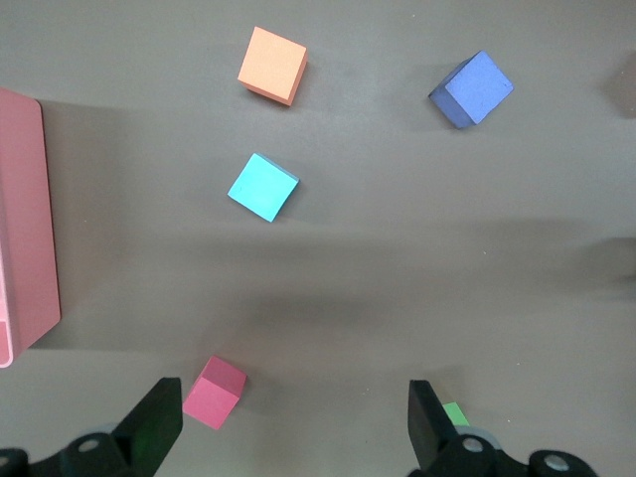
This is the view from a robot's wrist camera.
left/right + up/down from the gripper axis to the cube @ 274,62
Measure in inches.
1.6 in left and 9.4 in up.

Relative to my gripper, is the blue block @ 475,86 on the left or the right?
Right.

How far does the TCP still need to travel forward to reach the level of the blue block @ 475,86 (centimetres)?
29.2 cm.

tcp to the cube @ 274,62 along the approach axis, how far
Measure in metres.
0.280 m.

